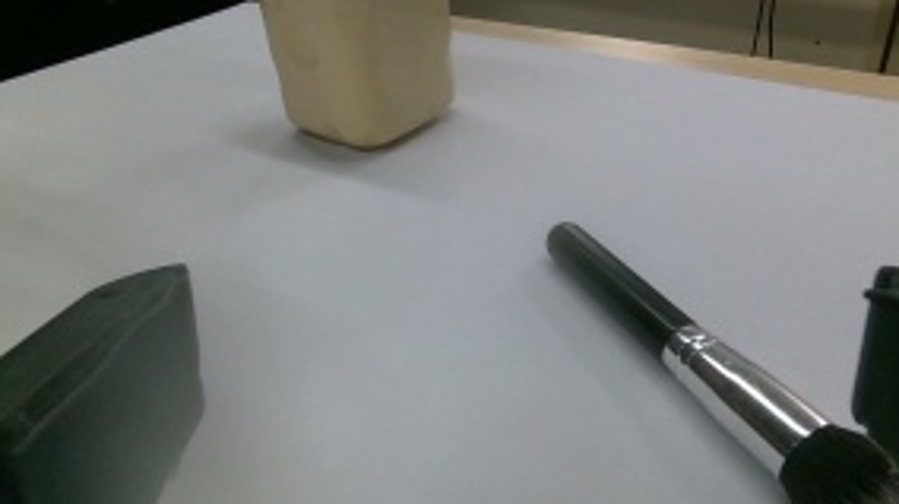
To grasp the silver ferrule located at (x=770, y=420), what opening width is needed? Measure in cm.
1.9 cm
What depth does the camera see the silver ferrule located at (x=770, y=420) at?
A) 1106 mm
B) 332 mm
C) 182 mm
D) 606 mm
C) 182 mm
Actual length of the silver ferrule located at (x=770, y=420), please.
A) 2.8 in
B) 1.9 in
B) 1.9 in
